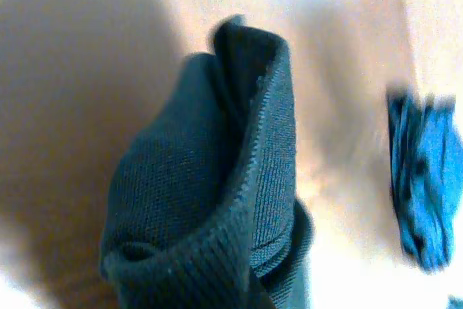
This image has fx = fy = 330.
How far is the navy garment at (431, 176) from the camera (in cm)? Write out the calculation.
True span ≈ 30.0 cm
Edges: (428, 104), (435, 268)
Apparent span = √((435 − 428)² + (268 − 104)²) = 164 px
Distance = focal length × true span ÷ apparent span = 330 × 30.0 ÷ 164 = 60.4 cm
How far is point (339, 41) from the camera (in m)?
0.431
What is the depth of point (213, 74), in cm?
14.7
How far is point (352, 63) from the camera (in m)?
0.460
